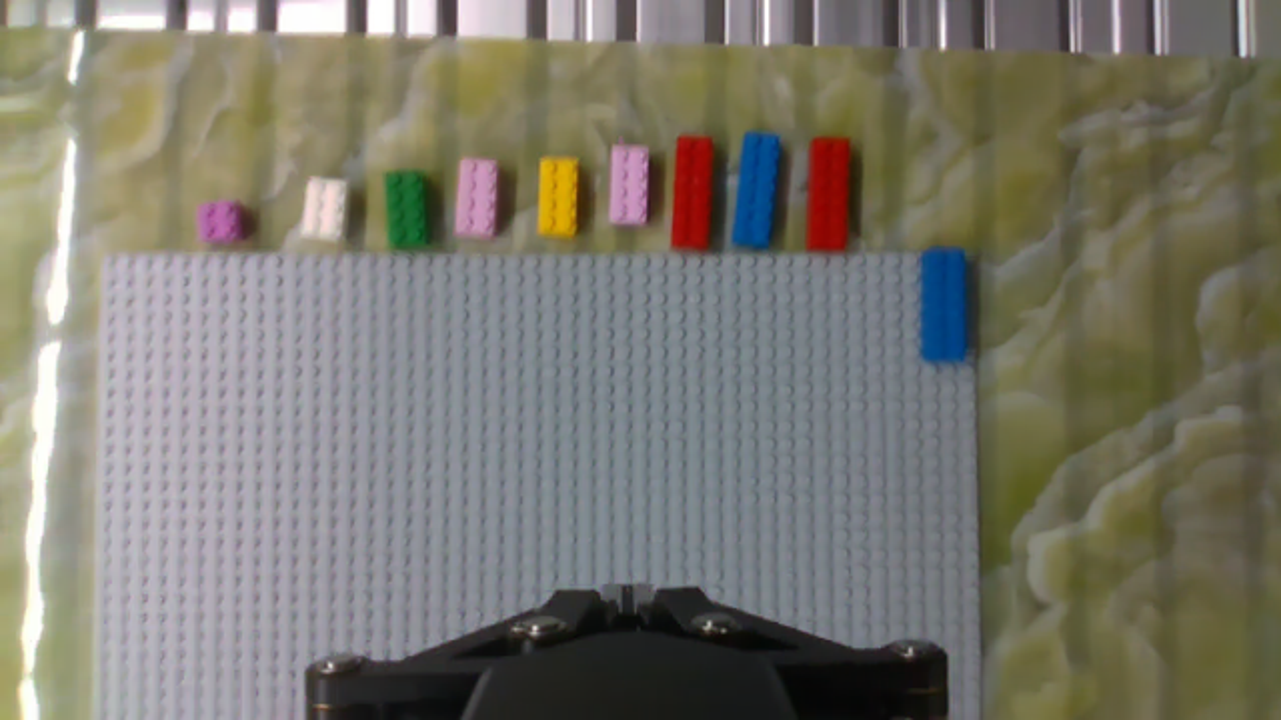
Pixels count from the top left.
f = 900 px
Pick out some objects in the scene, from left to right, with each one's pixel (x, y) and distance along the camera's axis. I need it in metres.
1. purple lego brick: [219, 221], 0.371 m
2. white lego brick: [305, 459], 0.377 m
3. white lego brick: [325, 207], 0.380 m
4. green lego brick: [405, 191], 0.373 m
5. pink lego brick: [477, 189], 0.376 m
6. yellow lego brick: [559, 177], 0.376 m
7. pink lego brick: [629, 165], 0.378 m
8. red lego brick: [693, 165], 0.377 m
9. blue lego brick: [761, 153], 0.378 m
10. red lego brick: [829, 173], 0.378 m
11. blue lego brick: [943, 271], 0.376 m

